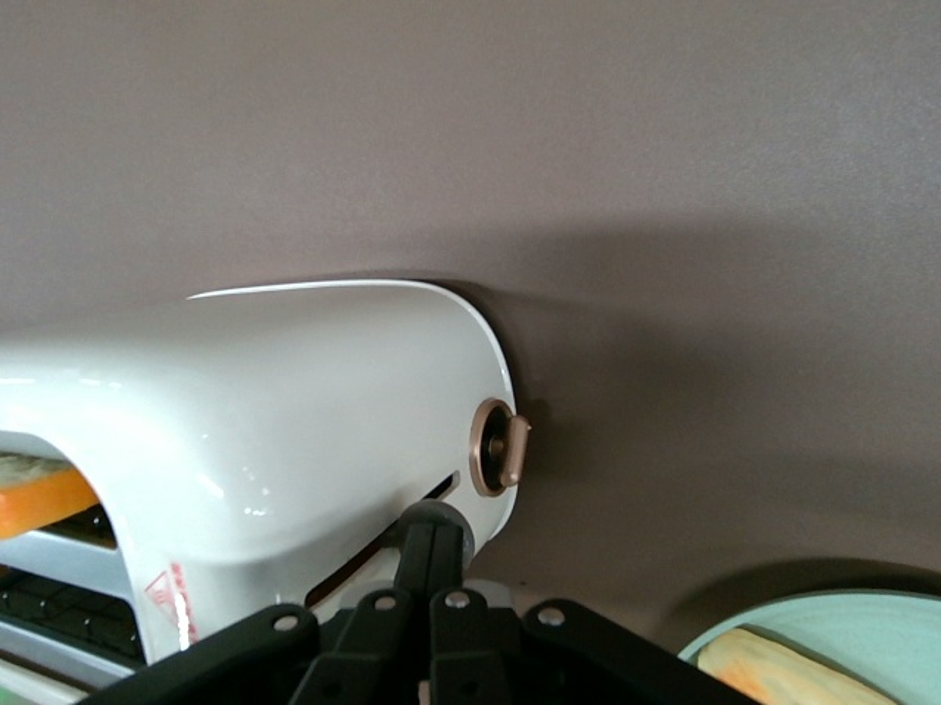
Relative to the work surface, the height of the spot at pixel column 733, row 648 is 2.6 cm.
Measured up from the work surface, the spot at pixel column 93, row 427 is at 16.0 cm.
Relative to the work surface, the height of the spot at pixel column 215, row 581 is 16.0 cm.
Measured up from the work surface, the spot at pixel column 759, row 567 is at 0.0 cm.
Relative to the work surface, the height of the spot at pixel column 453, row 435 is 7.0 cm.
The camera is 24.0 cm above the work surface.
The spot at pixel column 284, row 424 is 13.5 cm above the work surface.
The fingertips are 11.9 cm off the work surface.
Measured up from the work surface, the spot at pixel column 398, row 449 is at 10.1 cm.
